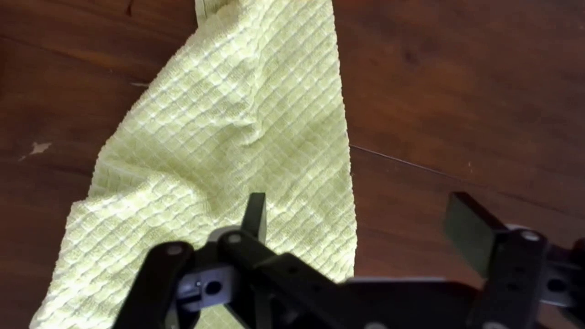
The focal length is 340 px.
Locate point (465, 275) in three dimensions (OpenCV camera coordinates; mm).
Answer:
(181, 116, 357)

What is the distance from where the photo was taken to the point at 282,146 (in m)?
0.273

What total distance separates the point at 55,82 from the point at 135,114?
0.064 m

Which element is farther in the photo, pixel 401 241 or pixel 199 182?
pixel 401 241

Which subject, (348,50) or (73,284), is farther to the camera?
(348,50)

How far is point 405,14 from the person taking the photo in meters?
0.299

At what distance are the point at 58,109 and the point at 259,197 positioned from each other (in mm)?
185

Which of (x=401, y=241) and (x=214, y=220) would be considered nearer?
(x=214, y=220)

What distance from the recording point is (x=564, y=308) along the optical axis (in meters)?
0.115

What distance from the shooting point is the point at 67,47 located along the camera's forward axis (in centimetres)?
23.5

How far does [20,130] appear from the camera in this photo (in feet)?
0.773

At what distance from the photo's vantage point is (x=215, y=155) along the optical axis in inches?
10.06

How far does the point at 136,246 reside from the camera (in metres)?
0.229

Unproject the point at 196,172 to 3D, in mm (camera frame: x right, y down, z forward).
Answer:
(-74, 5, 251)

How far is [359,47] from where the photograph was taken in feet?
0.960

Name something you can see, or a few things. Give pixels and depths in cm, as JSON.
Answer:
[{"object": "towel", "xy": [228, 136], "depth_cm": 25.7}]

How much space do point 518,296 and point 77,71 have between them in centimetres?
27.9

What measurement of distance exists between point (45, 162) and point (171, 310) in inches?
8.64
